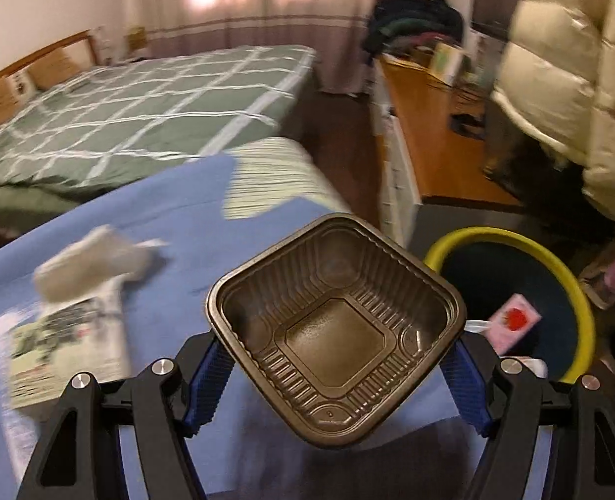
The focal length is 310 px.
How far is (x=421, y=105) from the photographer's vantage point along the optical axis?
1.007 metres

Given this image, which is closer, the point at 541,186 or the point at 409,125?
the point at 541,186

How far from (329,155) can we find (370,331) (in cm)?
196.5

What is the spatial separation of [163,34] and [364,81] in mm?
2164

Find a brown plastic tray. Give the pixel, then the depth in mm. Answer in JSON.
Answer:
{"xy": [337, 339], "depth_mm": 108}

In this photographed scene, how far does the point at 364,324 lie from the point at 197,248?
190 mm

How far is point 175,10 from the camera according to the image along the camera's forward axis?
2113 mm

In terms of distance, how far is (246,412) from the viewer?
0.169 m

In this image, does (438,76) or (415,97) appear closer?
(415,97)

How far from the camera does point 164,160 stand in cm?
69.9

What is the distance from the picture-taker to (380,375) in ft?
0.321

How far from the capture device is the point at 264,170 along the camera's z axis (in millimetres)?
317

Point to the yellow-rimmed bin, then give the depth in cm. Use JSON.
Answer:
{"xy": [577, 290], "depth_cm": 27.2}

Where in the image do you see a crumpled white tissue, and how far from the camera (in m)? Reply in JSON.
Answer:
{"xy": [97, 263], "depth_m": 0.211}

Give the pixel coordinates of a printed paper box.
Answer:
[68, 339]

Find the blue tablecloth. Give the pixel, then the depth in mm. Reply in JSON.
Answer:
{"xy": [176, 221], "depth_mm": 273}

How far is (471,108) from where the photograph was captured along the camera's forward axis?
103.1cm

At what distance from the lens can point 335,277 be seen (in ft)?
0.397

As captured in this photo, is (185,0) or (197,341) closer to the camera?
(197,341)

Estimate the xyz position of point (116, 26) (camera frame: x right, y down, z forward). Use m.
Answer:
(-2.063, -2.229, 2.036)

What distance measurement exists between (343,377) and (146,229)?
24.5 cm

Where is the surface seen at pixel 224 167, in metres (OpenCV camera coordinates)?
(-0.091, -0.088, 0.314)
